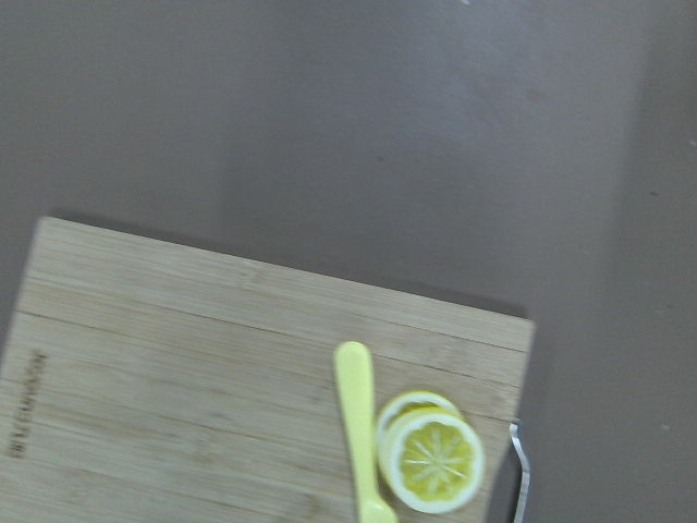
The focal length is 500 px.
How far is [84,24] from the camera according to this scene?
0.345m

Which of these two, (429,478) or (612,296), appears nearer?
(429,478)

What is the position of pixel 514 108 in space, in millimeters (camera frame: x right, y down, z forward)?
(110, -101, 337)

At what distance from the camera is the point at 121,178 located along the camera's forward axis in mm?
340

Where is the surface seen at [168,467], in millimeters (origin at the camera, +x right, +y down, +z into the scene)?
(-113, 130, 313)

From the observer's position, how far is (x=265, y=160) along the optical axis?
13.34 inches

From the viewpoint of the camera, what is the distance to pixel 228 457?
0.313 metres

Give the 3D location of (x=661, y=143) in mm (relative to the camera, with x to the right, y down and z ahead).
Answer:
(207, -78, 334)

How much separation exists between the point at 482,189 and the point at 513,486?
0.194m

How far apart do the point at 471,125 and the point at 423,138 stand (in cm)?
3.3

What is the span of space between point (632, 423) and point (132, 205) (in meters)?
0.360

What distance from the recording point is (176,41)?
0.343 m

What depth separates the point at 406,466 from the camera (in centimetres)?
30.5

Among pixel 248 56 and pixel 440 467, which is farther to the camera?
pixel 248 56

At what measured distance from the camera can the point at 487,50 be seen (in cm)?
33.9

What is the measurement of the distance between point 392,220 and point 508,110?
0.350ft

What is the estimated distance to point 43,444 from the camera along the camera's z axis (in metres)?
0.315

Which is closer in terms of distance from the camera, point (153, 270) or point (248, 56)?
point (153, 270)

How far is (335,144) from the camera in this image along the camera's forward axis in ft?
1.110

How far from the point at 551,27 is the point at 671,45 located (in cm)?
8.1

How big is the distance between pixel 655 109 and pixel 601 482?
0.813 feet
